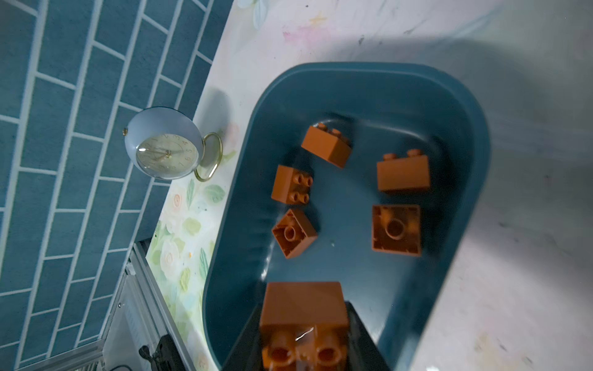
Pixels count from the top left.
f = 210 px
<question>What's the camera depth reading for the point at 164,151?</question>
<answer>I'd say 27.0 centimetres.</answer>
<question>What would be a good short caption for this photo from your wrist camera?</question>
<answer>Toy bricks in a blue tray</answer>
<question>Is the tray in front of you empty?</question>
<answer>No, there are some toy bricks in it.</answer>
<question>How far back from the lens is pixel 496,215?</question>
<answer>Roughly 13.9 centimetres from the viewpoint.</answer>
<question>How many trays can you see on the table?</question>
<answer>One</answer>
<question>which one closer to camera, pixel 54,126 or the brown lego at 303,308?</question>
<answer>The brown lego at 303,308 is nearer.</answer>
